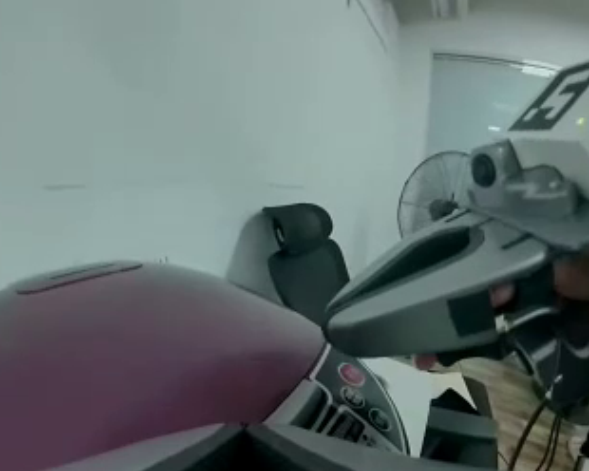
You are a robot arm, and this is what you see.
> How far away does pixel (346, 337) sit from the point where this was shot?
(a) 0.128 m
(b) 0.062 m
a
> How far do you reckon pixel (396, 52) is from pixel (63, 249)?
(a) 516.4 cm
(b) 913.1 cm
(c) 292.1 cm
c
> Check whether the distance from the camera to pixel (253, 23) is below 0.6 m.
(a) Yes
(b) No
b
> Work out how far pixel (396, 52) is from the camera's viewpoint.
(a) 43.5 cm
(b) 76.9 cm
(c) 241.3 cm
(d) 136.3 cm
c
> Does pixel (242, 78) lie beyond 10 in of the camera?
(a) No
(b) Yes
b
